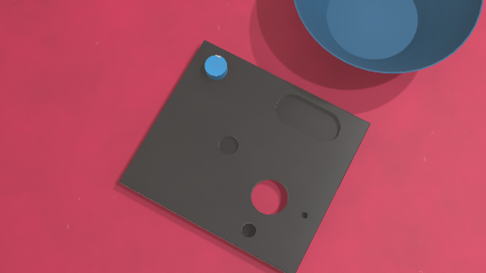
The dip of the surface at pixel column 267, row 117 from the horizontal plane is 0 degrees.
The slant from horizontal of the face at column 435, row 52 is 61 degrees.
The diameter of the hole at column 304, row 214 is 0.2 inches.
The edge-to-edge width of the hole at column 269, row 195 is 1.0 inches.
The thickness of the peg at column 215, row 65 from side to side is 0.6 inches.
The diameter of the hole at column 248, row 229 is 0.4 inches.
